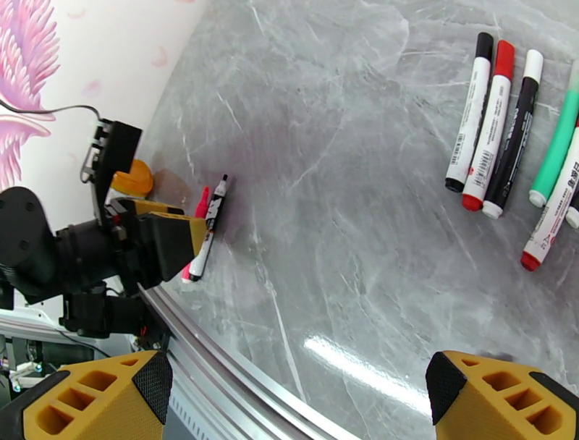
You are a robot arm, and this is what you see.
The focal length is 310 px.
If the pink pen seen at (202,208) got shoved away from the white cap seen at (531,67), would it move to the right from the camera's view? -> no
To guide a person at the camera from the pink pen seen at (202,208) to the white cap seen at (531,67), do I say go left or right? -> right
If the photo is revealed on screen with a downward wipe, which of the white cap seen at (531,67) or the pink pen seen at (202,208) shows up first? -> the white cap
